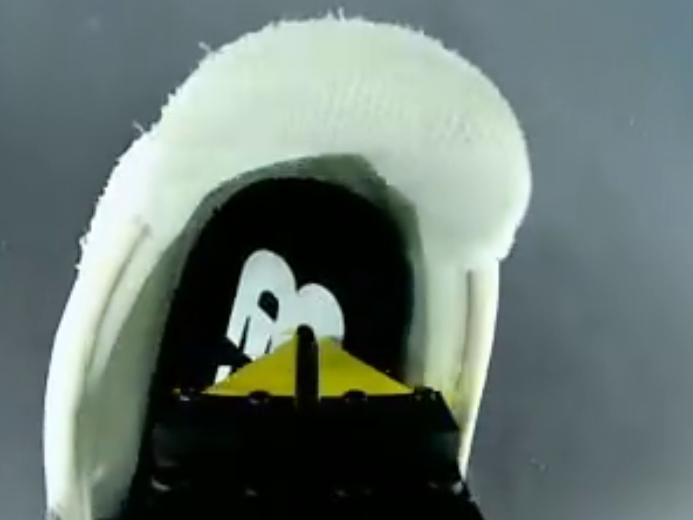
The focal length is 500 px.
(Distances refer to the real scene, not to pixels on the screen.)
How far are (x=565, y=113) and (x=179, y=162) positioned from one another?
16.7 cm

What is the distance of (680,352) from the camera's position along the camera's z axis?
20.7cm

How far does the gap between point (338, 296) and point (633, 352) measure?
16.0 centimetres

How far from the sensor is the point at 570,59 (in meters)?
0.177

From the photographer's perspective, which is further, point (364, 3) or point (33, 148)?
point (364, 3)

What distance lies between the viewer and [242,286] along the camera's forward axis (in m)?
0.118

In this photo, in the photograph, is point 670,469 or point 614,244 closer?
point 614,244

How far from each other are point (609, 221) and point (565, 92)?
5.7 centimetres

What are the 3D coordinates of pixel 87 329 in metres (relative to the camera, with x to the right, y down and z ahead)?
(-0.042, 0.013, 0.073)

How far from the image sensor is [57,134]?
0.450ft

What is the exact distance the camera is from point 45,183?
0.138 metres

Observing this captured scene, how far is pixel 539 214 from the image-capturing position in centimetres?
17.8

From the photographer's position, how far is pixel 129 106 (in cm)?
14.2

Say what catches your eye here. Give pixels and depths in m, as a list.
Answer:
- black insole (286,265): 0.118 m

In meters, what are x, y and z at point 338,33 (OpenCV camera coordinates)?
(-0.001, -0.023, 0.047)

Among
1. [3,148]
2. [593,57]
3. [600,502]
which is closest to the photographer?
[3,148]

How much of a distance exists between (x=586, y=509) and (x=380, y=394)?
197 millimetres

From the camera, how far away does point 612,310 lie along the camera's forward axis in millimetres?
192
